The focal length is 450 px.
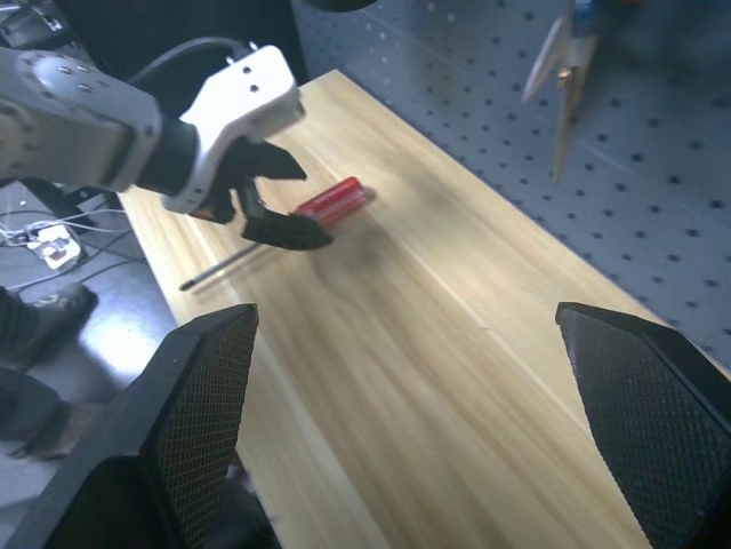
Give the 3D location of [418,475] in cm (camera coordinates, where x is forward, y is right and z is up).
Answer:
(27.0, 3.5, -12.1)

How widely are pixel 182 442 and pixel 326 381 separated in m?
0.253

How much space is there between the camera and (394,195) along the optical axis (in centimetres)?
41.0

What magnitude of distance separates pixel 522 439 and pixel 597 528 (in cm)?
5.8

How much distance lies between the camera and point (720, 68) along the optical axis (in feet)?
0.634

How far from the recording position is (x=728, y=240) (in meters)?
0.234

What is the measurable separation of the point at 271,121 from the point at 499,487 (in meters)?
0.256

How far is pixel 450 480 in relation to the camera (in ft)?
0.872

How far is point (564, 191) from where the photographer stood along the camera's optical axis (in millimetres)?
316

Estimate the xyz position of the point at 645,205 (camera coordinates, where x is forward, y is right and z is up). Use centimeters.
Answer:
(26.2, 16.9, 4.1)

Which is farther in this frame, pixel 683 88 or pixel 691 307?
pixel 691 307

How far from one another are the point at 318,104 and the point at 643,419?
50.2cm

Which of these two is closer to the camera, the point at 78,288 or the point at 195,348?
the point at 195,348

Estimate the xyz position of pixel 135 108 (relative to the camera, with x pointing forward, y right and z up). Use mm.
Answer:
(248, -126, 93)

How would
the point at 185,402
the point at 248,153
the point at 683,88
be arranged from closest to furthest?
the point at 185,402
the point at 683,88
the point at 248,153

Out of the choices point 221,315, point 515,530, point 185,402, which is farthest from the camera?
point 515,530

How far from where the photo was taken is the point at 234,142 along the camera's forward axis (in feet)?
0.916

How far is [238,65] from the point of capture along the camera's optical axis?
269mm

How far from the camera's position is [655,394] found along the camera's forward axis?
7.0 centimetres

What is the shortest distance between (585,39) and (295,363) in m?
0.266

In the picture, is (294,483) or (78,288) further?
(78,288)

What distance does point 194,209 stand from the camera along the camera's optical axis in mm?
294

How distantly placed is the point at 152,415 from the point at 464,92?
35.7 cm
